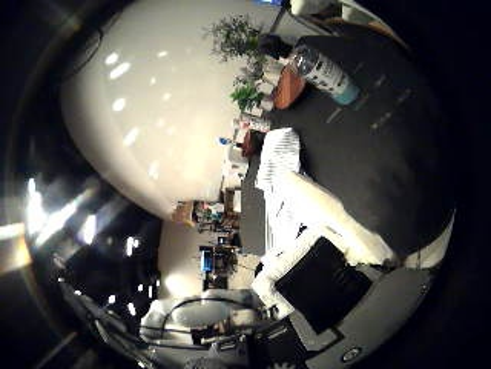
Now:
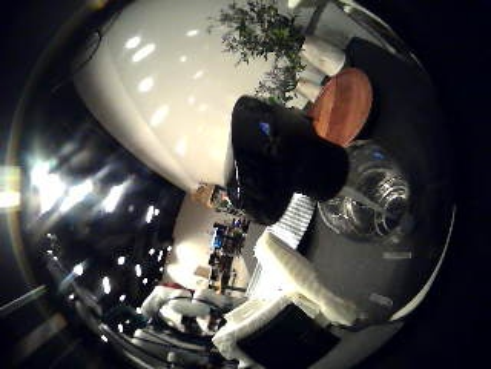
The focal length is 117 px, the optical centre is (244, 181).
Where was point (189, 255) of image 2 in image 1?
[180, 287]
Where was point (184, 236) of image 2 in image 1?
[171, 266]
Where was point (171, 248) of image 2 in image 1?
[159, 282]
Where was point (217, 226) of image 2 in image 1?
[202, 249]
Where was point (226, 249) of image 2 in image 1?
[218, 270]
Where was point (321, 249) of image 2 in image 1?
[318, 152]
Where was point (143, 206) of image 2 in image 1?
[122, 238]
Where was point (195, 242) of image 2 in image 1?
[184, 271]
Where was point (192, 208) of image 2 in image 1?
[173, 234]
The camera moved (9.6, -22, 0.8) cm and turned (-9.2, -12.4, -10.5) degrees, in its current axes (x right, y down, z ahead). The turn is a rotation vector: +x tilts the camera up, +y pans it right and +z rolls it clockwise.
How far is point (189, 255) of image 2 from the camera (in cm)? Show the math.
Same point in image 1: (180, 287)
Lens distortion: too large to triangulate
Depth ≈ 472.0 cm
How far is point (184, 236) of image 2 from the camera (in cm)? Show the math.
Same point in image 1: (171, 266)
Lens distortion: too large to triangulate
Depth ≈ 516.4 cm
